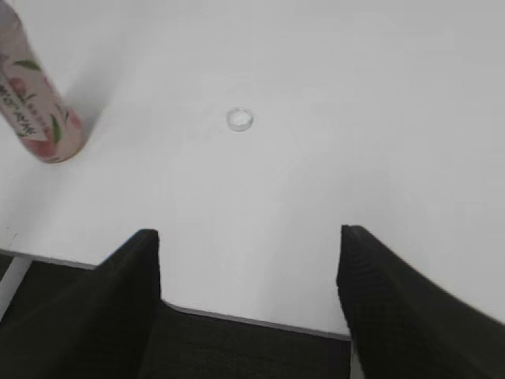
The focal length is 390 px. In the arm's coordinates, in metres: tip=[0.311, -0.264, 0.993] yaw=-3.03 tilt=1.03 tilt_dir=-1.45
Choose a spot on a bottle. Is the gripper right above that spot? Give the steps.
Bottle: at (46, 125)
Going straight down, the gripper lands at: (253, 370)
Error right in the picture ≈ -0.206 m
Error up in the picture ≈ 0.221 m
Picture right, in the arm's axes = (cos(yaw), sin(yaw)) = (cos(-3.03), sin(-3.03)) = (-0.994, -0.111)
Picture up, in the arm's axes = (-sin(yaw), cos(yaw)) = (0.111, -0.994)
Move = error right × picture right + error up × picture up = -0.206 × (-0.994, -0.111) + 0.221 × (0.111, -0.994) = (0.229, -0.197) m
New position = tip + move = (0.311, -0.264) + (0.229, -0.197) = (0.540, -0.461) m
Distance to move = √(0.229² + (-0.197)²) = 0.302 m
Lined up (within 0.02 m)? 0.302 ≥ 0.02, so no
